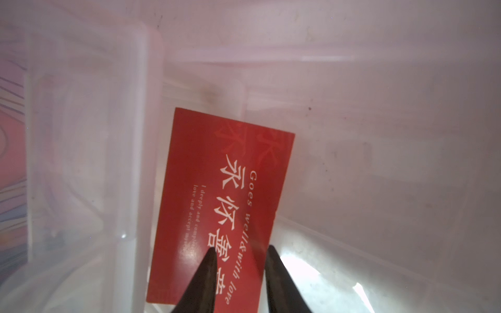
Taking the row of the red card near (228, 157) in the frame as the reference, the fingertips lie below it.
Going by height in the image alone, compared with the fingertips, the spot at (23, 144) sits higher.
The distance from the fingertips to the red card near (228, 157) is 5.1 cm.
